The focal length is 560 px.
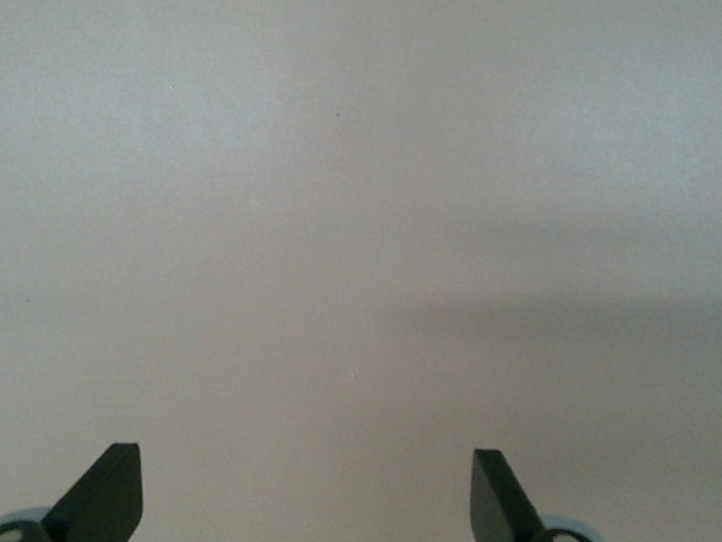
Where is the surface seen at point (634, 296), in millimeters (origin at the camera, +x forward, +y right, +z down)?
(587, 282, 26)

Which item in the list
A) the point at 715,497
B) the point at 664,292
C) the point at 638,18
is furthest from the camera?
the point at 715,497

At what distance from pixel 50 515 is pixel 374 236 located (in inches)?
18.58

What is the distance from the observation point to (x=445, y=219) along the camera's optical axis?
0.57 m

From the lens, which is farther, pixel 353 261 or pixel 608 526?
pixel 608 526

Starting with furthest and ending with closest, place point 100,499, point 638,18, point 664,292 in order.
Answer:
point 664,292 > point 638,18 > point 100,499

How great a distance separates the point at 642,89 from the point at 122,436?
0.65 metres

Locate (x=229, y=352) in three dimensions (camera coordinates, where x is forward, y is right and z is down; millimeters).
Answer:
(589, -139, 86)

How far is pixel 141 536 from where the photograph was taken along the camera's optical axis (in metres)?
0.63

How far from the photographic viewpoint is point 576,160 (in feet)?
1.84

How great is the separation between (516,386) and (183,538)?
409mm

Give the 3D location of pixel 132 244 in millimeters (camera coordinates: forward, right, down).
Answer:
(567, -234, -28)

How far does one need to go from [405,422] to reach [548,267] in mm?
222

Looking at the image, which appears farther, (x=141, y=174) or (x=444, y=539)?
(x=444, y=539)

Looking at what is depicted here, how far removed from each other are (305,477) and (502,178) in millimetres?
381

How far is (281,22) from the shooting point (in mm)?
532

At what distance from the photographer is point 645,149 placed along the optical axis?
56.1 centimetres

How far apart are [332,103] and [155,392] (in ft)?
1.16

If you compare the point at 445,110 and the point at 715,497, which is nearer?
the point at 445,110

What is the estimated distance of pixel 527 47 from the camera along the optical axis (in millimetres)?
541

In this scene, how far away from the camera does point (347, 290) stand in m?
0.58

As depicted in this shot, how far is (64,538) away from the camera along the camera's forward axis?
11.1cm

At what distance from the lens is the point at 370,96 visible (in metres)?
0.55
